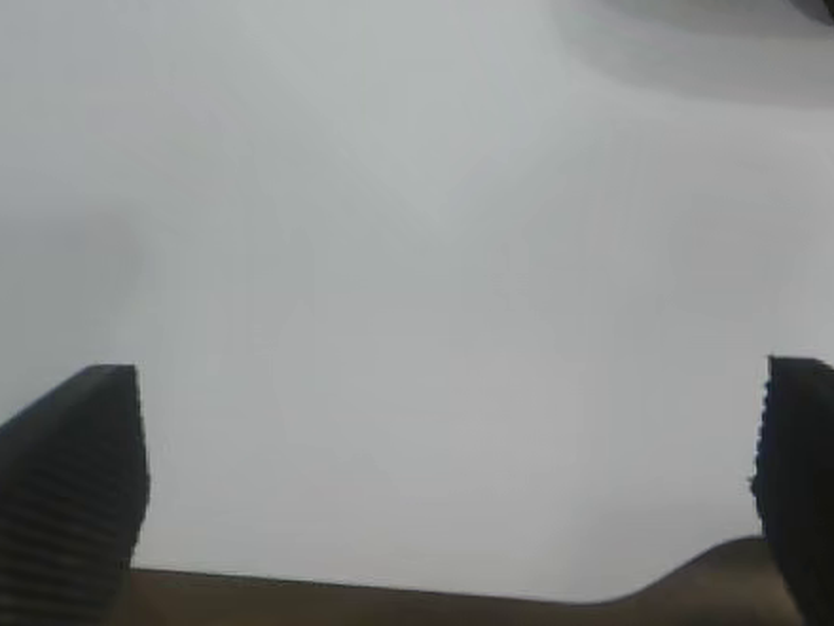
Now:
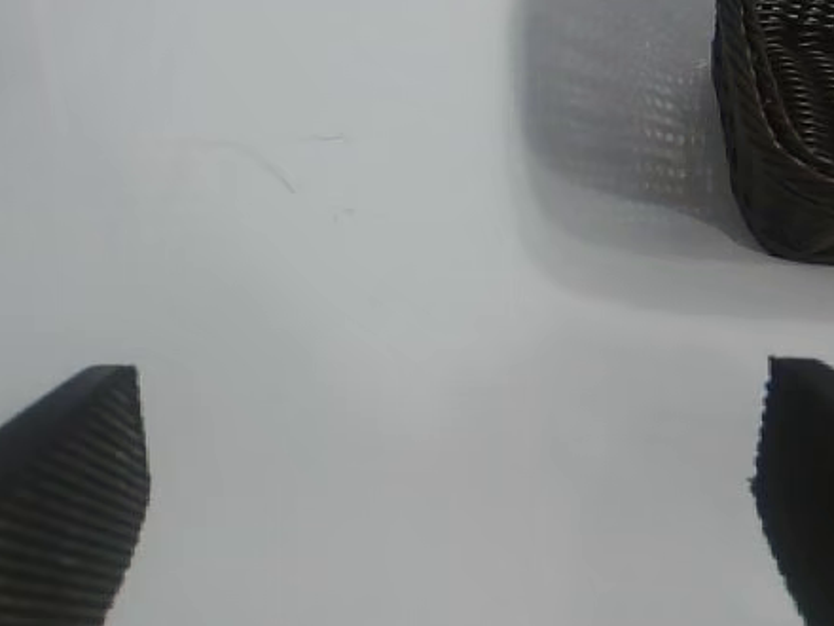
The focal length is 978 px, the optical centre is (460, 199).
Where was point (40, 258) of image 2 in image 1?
[2, 41]
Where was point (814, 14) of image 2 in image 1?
out of view
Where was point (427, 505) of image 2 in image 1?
[447, 323]
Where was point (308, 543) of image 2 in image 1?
[320, 364]
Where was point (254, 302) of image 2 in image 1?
[250, 93]
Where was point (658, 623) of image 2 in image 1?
[690, 445]
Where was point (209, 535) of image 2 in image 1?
[215, 356]
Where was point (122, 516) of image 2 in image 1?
on the gripper
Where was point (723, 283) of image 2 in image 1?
[786, 66]
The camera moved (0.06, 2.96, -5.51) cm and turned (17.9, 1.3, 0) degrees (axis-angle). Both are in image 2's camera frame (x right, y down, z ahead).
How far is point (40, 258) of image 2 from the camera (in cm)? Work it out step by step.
Match in image 1: (2, 41)
Lens distortion: small
Without the rotation = (2, 41) rotated by (-17.9, -1.3, 0) degrees = (-25, 349)
Disparity in y = 349 - 258 = 91 px
Pixels from centre = 349 - 199 = 150 px
Depth = (focal length · move down - pixels from centre · move ahead) / disparity = (978 · 2.96 - 150 · (-5.51)) / 91 = (2894.88 - (-826.5)) / 91 = 3721.38 / 91 = 40.9 cm
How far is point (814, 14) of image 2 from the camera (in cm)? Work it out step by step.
Match in image 1: out of view, so can't triangulate
Estimated depth ≈ 50.5 cm
